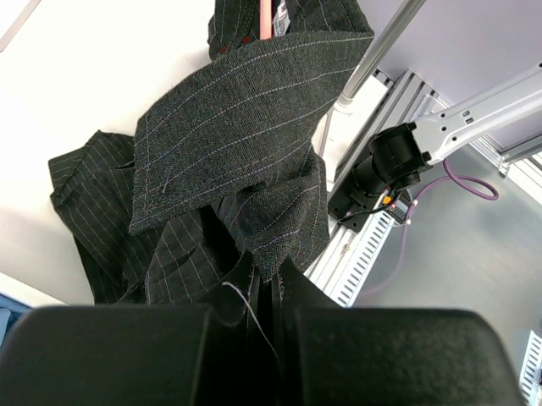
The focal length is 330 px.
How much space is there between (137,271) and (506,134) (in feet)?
2.533

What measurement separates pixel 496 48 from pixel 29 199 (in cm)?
79.7

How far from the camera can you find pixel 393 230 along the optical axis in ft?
1.911

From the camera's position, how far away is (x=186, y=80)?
11.2cm

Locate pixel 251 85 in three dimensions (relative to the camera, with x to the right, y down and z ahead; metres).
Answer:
(-0.007, -0.039, 0.108)

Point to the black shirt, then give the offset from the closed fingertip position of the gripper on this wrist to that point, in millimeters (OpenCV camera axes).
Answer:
[246, 127], offset (-7, -45, -40)

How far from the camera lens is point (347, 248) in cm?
54.2

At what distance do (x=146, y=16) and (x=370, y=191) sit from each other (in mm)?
487

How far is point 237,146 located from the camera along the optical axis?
110mm

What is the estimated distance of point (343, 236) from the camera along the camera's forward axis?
1.794 ft

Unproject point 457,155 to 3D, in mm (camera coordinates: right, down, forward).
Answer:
(391, -107, 690)

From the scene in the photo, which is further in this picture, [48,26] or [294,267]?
[48,26]

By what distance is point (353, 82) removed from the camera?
55.6 cm

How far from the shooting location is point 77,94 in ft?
1.586

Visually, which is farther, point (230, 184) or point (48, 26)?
point (48, 26)

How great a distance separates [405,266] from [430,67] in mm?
432

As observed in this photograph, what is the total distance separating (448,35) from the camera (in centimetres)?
62.6
